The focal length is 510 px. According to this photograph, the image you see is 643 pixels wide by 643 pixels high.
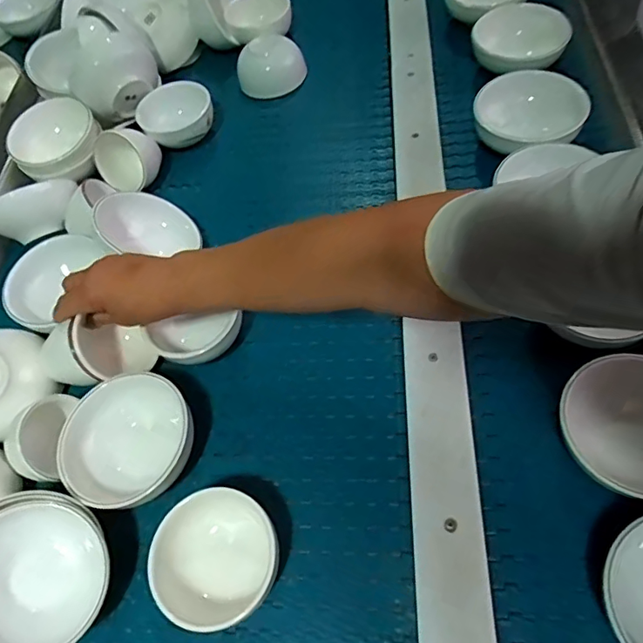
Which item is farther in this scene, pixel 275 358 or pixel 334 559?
pixel 275 358

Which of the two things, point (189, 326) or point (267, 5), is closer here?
point (189, 326)

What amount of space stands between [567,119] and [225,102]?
45.5cm

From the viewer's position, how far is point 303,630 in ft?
1.315

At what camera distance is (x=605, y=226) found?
0.235 metres

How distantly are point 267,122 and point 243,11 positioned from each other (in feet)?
0.769

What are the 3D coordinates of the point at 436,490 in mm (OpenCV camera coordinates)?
(98, 146, 435)

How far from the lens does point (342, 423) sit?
18.78 inches

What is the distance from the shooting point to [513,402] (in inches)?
18.29

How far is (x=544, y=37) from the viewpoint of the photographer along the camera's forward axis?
2.349ft

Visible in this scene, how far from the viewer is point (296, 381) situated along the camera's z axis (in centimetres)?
50.9

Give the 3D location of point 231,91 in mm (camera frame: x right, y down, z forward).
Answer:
(-131, -333, 735)

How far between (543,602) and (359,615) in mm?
141

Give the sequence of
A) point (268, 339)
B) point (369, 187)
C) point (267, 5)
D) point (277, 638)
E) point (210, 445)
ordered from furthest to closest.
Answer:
point (267, 5) > point (369, 187) > point (268, 339) > point (210, 445) > point (277, 638)

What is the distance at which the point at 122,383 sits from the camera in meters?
0.476

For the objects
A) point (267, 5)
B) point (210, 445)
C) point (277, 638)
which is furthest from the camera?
point (267, 5)

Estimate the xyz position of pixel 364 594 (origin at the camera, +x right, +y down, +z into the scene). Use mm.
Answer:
(35, 220, 407)

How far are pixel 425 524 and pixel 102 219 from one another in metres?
0.469

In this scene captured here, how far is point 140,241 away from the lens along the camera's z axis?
0.588 metres

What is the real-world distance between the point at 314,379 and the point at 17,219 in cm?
39.5

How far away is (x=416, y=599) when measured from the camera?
1.287ft

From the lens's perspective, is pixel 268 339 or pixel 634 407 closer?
pixel 634 407

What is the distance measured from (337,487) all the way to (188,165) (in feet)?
1.525
